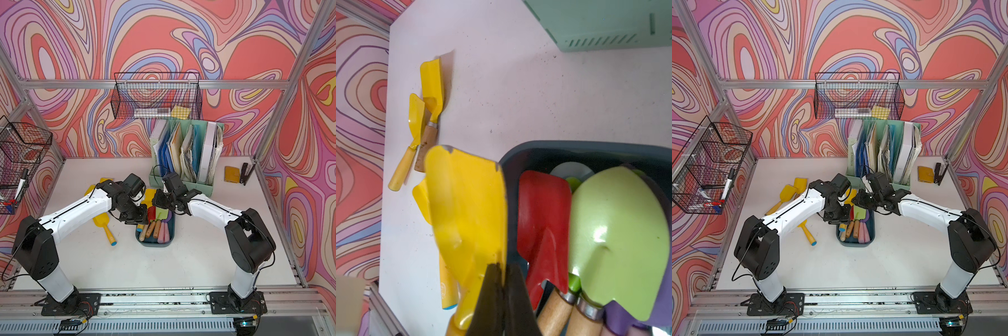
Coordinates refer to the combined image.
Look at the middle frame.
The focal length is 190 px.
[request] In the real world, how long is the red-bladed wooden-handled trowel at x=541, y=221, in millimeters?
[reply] It measures roughly 110 millimeters.
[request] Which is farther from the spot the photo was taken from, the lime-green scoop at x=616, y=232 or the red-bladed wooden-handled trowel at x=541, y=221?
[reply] The red-bladed wooden-handled trowel, I'd say.
